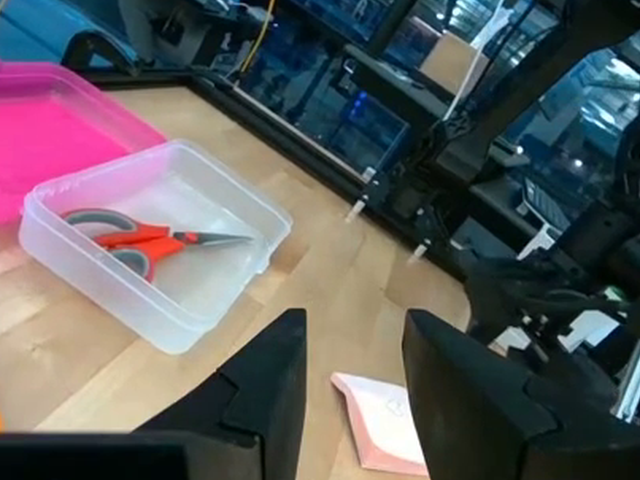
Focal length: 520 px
Q1. Depth difference? pixel column 458, row 299 vs. pixel column 632, row 309. I need it in centimeters. Number only.
A1. 34.9

Q2. Depth difference? pixel column 177, row 196 vs. pixel column 618, row 199. I need it in centimeters. Number only.
A2. 7.6

Q3. Depth difference? pixel column 170, row 51 vs. pixel column 223, row 282. I need it in centimeters. Number only.
A3. 209.8

Q4. What depth would a depth sensor at the camera report for pixel column 127, row 185 (centimeters)? Number only.
A4. 42.1

Q5. how far is it pixel column 618, row 199 to pixel column 632, row 309
I need it in centimeters. Number only.
A5. 9.2

Q6. Let me check the distance from pixel column 127, row 185 to pixel column 458, row 299. I need it in centimeters. Number only.
A6. 47.3

Q7. Please compute the straight-line distance between pixel column 177, row 196 and pixel column 223, row 282. I need it in centimeters. Number only.
A7. 11.6

